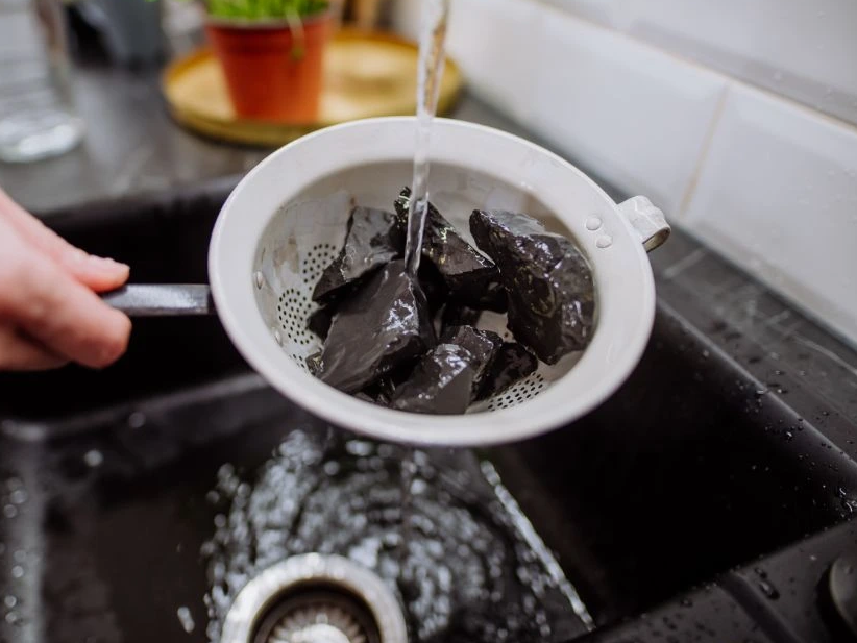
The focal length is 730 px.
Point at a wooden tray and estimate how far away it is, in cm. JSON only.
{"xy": [343, 99], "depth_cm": 64.1}
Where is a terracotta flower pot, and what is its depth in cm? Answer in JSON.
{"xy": [271, 68], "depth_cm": 54.8}
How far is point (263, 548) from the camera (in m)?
0.486
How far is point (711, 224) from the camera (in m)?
0.475
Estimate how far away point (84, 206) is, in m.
0.513
